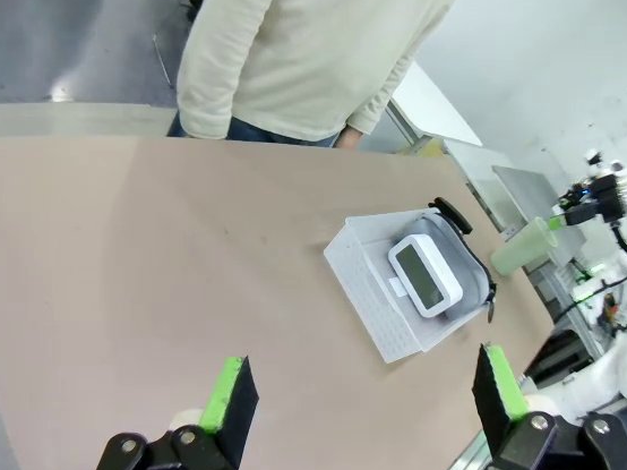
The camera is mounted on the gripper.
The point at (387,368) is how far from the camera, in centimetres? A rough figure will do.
approximately 56 cm

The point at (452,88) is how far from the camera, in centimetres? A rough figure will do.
approximately 269 cm

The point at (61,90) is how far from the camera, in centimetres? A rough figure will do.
approximately 156 cm

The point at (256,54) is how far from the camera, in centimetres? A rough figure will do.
approximately 60 cm

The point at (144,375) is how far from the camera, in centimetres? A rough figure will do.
approximately 36 cm

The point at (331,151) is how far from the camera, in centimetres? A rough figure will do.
approximately 81 cm

